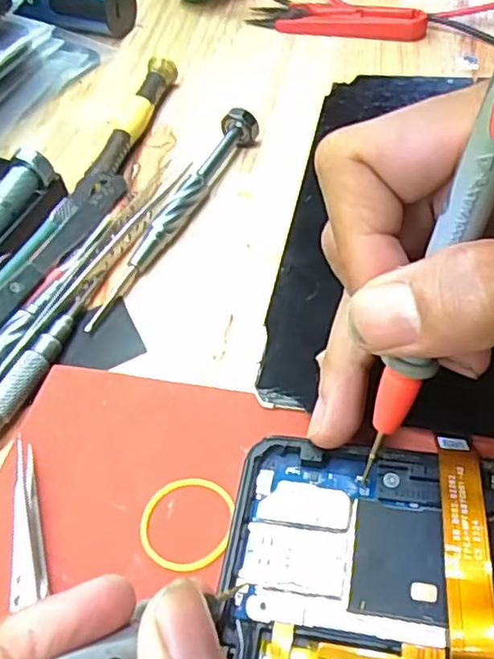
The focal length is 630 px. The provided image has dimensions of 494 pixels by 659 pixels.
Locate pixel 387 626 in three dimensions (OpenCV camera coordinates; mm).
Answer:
(35, 74, 155)

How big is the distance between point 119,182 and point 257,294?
0.095 metres

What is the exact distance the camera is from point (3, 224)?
0.261 m

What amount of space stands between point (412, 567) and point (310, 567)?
0.027 m

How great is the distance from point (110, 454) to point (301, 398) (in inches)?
2.49

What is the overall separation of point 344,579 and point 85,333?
0.132 metres

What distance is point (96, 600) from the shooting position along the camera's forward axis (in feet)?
0.372

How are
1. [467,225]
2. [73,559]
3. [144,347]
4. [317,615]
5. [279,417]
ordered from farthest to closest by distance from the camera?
[144,347] > [279,417] > [73,559] > [317,615] > [467,225]

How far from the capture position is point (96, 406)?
0.212 meters

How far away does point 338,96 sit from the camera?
31.3 centimetres

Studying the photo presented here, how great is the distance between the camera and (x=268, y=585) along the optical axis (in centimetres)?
16.5

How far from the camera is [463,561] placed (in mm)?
154

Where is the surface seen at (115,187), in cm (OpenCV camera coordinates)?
(-5.9, -6.4, 28.8)

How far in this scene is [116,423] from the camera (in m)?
0.207

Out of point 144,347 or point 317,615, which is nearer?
point 317,615

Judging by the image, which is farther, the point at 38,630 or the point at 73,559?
the point at 73,559

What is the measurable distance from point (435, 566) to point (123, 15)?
1.154 feet

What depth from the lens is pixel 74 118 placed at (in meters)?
0.336

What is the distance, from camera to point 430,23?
0.349 m

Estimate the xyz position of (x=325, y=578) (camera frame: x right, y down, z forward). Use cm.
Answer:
(2.1, 6.6, 16.4)

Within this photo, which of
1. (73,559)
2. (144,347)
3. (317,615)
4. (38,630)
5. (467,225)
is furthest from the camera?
(144,347)

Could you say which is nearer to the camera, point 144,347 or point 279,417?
point 279,417

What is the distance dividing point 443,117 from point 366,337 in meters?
0.051
